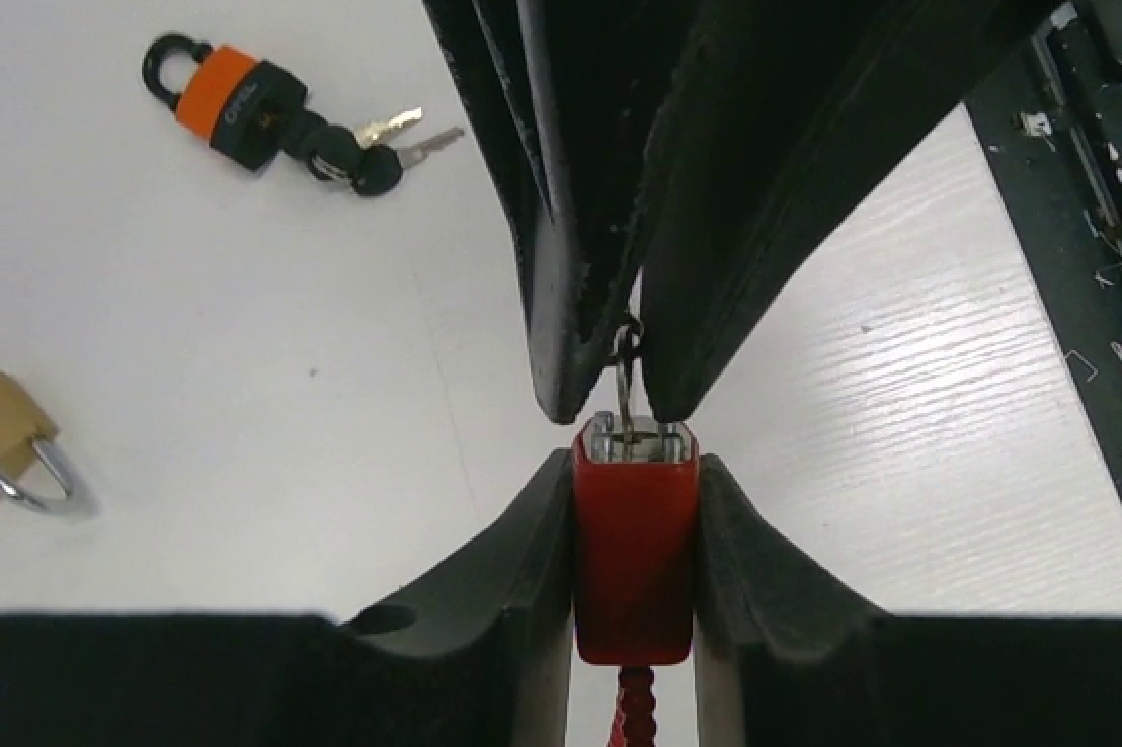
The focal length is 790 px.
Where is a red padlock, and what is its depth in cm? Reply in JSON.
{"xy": [636, 474], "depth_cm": 11.2}
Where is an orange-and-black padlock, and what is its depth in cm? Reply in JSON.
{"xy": [239, 100], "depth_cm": 33.3}
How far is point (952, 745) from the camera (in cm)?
3.2
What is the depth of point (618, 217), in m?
0.084
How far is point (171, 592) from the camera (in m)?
0.334
